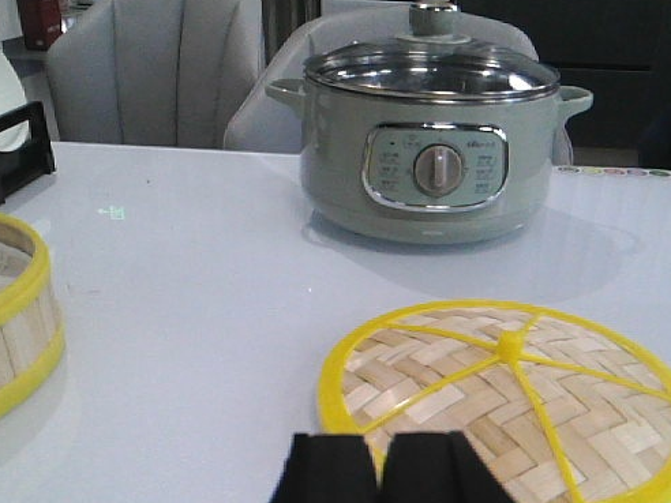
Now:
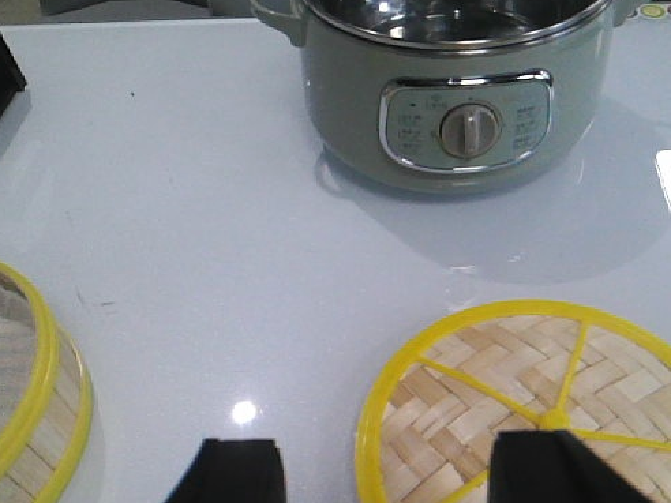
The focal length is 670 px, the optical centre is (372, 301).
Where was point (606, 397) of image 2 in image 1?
[558, 345]
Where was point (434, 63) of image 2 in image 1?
[411, 109]
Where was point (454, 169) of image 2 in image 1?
[425, 207]
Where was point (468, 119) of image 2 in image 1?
[438, 158]
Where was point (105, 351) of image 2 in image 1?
[85, 319]
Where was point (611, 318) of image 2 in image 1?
[563, 314]
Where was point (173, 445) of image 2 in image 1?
[138, 381]
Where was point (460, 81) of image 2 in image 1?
[432, 125]
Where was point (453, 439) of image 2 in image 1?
[415, 362]
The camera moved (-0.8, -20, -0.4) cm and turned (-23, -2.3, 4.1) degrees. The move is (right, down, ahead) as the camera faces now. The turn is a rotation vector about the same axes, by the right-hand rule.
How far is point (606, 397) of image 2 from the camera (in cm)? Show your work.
In image 1: (558, 345)
Lens distortion: small
Without the rotation = (558, 345) rotated by (23, 2.3, -4.1) degrees = (593, 50)
Parallax in y = 50 - 397 = -347 px
Pixels from centre = 50 - 301 = -251 px
Depth = (focal length * move down - pixels from centre * move ahead) / parallax = (670 * (-20) - (-251) * (-0.4)) / (-347) = (-13400 - 100.4) / (-347) = -13500.4 / (-347) = 38.9 cm
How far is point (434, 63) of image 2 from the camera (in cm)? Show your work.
In image 1: (411, 109)
Lens distortion: small
Without the rotation = (411, 109) rotated by (23, 2.3, -4.1) degrees = (422, -247)
Parallax in y = -247 - 63 = -310 px
Pixels from centre = -247 - 301 = -548 px
Depth = (focal length * move down - pixels from centre * move ahead) / parallax = (670 * (-20) - (-548) * (-0.4)) / (-310) = (-13400 - 219.2) / (-310) = -13619.2 / (-310) = 43.9 cm
